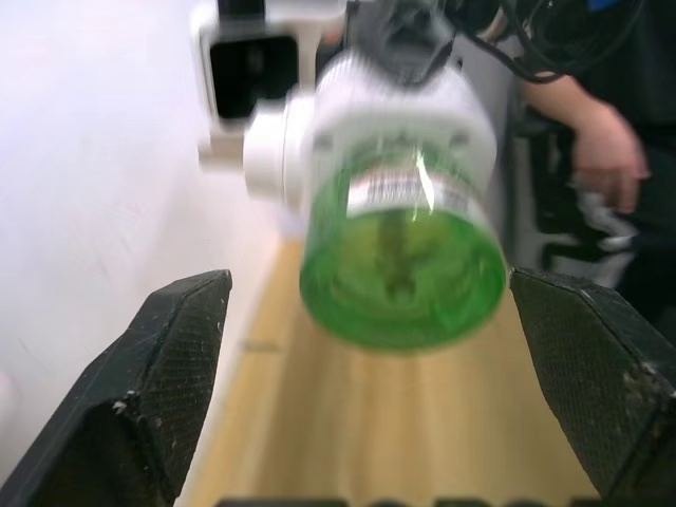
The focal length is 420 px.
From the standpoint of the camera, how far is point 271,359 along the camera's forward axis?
0.450 meters

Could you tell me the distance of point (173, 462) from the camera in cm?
6.7

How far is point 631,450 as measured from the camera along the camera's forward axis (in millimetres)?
63

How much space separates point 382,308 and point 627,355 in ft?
0.188

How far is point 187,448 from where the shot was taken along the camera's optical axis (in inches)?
2.87

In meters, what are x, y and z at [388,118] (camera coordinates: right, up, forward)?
(0.014, 0.035, 0.113)

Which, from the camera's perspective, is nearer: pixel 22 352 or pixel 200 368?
pixel 200 368

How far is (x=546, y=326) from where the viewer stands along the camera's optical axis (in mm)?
86

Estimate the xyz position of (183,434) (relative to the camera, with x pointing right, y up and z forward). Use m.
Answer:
(-0.026, -0.031, 0.071)

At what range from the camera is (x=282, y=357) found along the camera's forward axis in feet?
1.469

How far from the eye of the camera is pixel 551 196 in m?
0.876

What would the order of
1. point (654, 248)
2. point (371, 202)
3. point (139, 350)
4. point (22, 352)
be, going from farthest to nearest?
1. point (654, 248)
2. point (22, 352)
3. point (371, 202)
4. point (139, 350)

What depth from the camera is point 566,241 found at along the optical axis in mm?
882

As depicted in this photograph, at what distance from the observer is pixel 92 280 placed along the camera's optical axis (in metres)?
0.271

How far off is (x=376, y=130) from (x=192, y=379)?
77 mm

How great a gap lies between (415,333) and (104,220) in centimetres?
25.7

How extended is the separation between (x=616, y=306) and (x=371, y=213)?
0.165 feet

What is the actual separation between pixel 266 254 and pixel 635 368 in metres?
0.509

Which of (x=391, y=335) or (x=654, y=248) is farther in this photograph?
(x=654, y=248)

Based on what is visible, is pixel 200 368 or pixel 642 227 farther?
pixel 642 227

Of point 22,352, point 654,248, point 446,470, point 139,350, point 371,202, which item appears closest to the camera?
point 139,350

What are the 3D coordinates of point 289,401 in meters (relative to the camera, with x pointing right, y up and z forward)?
(-0.044, -0.141, 0.392)
